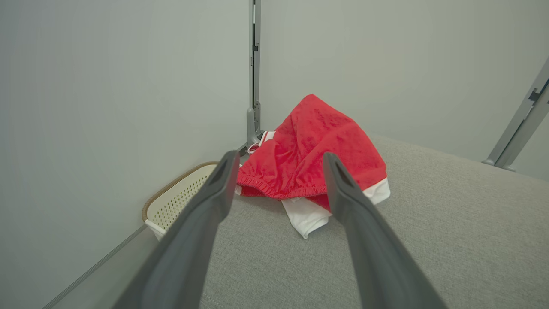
From this vantage point, how far off is point (326,273)?
Answer: Point (326,273) appears at a camera distance of 23.3 cm.
Determine the distance from point (228,116) to point (143,80).
Answer: The direct distance between point (228,116) and point (143,80) works out to 36.1 cm.
Please report the distance between the lens and point (110,234).
Answer: The range from the camera to point (110,234) is 51.0 cm.
Depth of point (87,187) from the viewer?
Answer: Relative to the camera, point (87,187) sits at a depth of 43.3 cm.
Any idea how far point (326,273) is from point (110,234)?
Answer: From point (326,273) to point (110,234) it is 54.9 cm.
need distance point (120,265) to point (360,110)
Answer: The straight-line distance between point (120,265) and point (360,110) is 93.0 cm.
Compared to point (120,265), how much farther from the lens is point (360,110)?
Answer: Relative to point (120,265), point (360,110) is further back by 29.2 cm.
Camera-to-point (228,116) range?
Answer: Point (228,116) has a depth from the camera of 81.4 cm.
